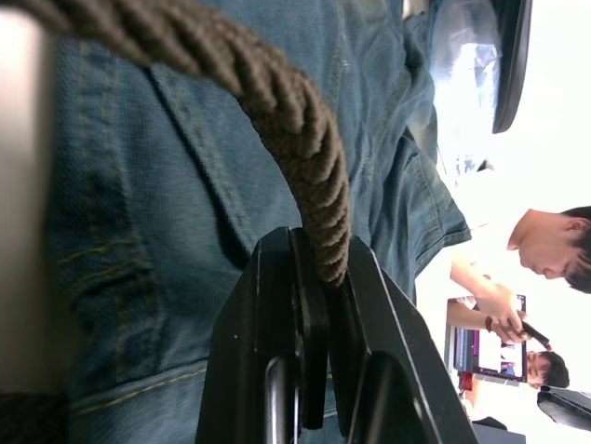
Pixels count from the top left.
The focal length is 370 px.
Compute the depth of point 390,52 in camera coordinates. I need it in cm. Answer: 26.4 cm.
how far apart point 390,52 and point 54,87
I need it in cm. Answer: 23.8 cm.
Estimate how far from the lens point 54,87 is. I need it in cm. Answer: 8.3 cm.
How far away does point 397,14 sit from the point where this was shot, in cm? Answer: 28.7 cm.
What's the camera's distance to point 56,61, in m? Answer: 0.084 m.
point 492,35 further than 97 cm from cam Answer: No.
